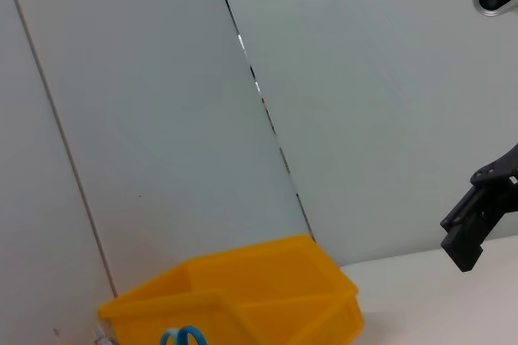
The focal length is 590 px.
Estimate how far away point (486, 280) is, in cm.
63.0
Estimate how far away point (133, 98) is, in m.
0.746
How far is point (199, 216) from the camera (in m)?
0.770
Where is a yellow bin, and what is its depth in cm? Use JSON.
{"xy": [278, 291], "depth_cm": 62.8}
